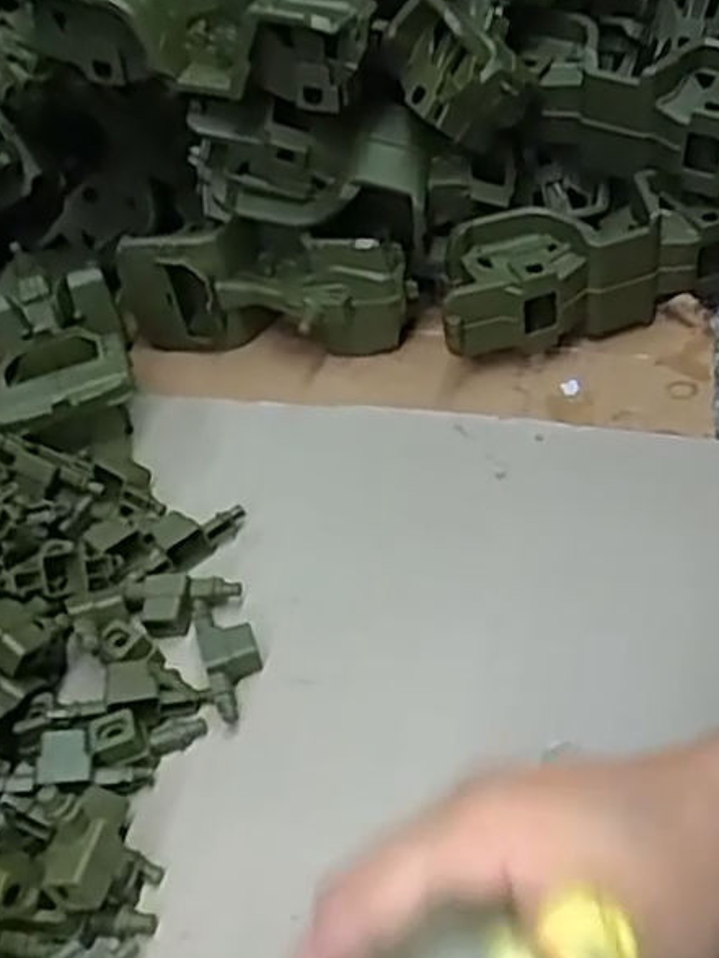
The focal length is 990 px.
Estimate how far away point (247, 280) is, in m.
0.570
